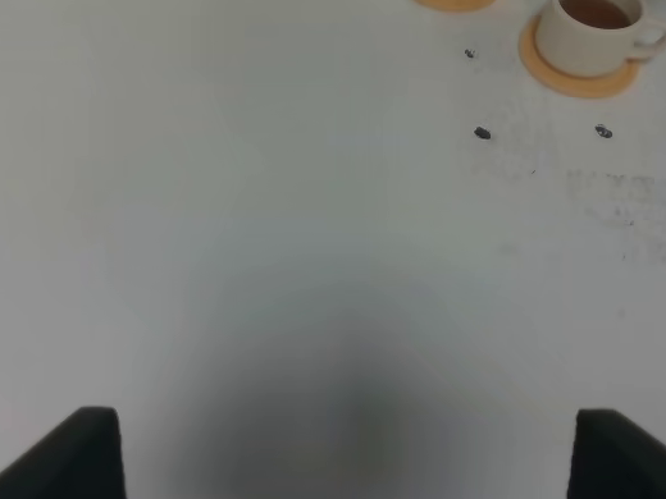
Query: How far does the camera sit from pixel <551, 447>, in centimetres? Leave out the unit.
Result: 32.2
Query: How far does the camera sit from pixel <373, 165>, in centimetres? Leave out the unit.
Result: 40.5
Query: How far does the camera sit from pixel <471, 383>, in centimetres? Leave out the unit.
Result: 33.6
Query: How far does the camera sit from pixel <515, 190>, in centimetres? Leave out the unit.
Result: 40.1
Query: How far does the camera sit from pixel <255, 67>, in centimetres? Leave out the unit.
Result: 44.3
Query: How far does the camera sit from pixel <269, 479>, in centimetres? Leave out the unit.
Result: 30.6
